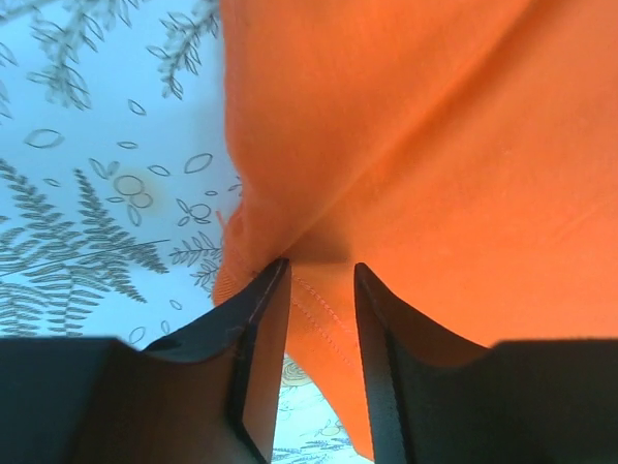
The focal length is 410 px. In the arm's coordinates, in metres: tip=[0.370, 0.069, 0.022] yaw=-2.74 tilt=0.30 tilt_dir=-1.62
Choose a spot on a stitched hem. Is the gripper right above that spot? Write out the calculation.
Stitched hem: pixel (310, 309)
Going straight down, the gripper lands at: (316, 255)
Offset right in the image ≈ -0.003 m
Offset up in the image ≈ -0.030 m
Image right, in the arm's axes = (cos(yaw), sin(yaw)) = (cos(-2.74), sin(-2.74)) = (-0.920, -0.391)
Image up, in the arm's axes = (-sin(yaw), cos(yaw)) = (0.391, -0.920)
Move = offset right × image right + offset up × image up = -0.003 × (-0.920, -0.391) + (-0.030) × (0.391, -0.920) = (-0.009, 0.029) m
Goal = tip + move = (0.370, 0.069) + (-0.009, 0.029) = (0.361, 0.098) m
Distance to move = √((-0.009)² + 0.029²) = 0.030 m
Lined up (within 0.02 m)? 0.030 ≥ 0.02, so no
